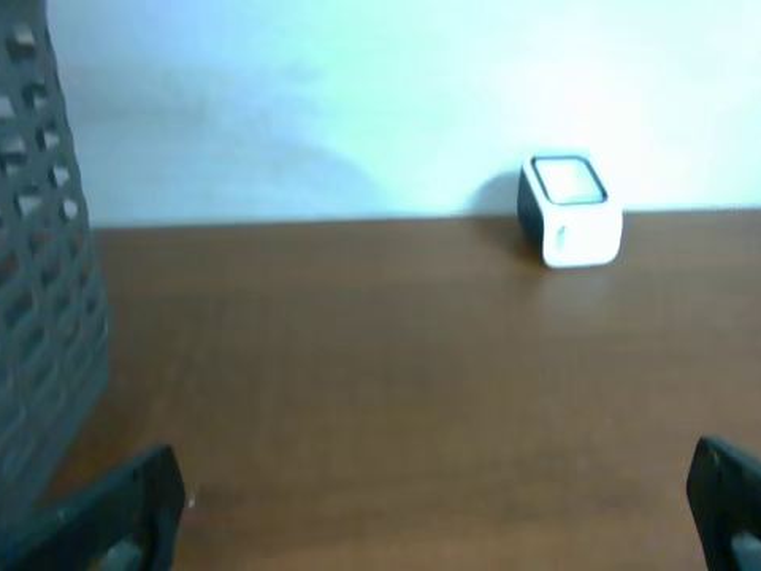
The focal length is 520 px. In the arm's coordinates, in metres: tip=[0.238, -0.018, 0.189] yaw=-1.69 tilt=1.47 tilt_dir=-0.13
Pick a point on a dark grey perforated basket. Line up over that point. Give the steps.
Dark grey perforated basket: pixel (16, 284)
Spot straight below the gripper: below the image
Gap right in the image ≈ -0.214 m
Gap up in the image ≈ 0.159 m
Image right, in the arm's axes = (cos(yaw), sin(yaw)) = (cos(-1.69), sin(-1.69)) = (-0.119, -0.993)
Image up, in the arm's axes = (-sin(yaw), cos(yaw)) = (0.993, -0.119)
Move = gap right · image right + gap up · image up = -0.214 · (-0.119, -0.993) + 0.159 · (0.993, -0.119) = (0.183, 0.194) m
Target = tip + move = (0.238, -0.018) + (0.183, 0.194) = (0.421, 0.176) m
Length of the move = √(0.183² + 0.194²) = 0.267 m
Lined up to begin with (within 0.02 m)? 0.267 ≥ 0.02, so no
